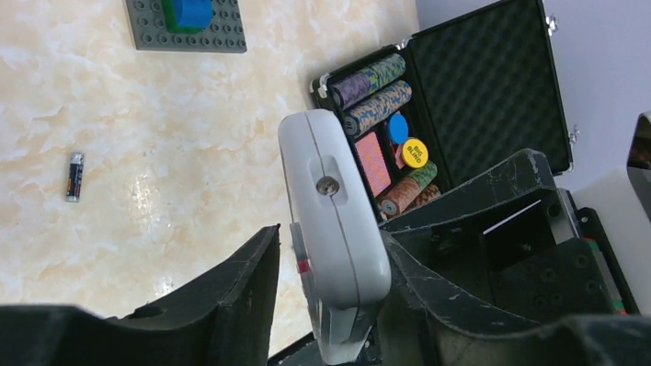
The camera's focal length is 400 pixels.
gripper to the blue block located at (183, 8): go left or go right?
left
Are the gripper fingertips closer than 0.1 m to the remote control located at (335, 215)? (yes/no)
Yes.
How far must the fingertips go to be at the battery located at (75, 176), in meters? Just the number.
0.286
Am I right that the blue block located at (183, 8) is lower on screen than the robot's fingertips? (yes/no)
No.
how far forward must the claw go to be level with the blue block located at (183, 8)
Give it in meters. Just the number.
0.293
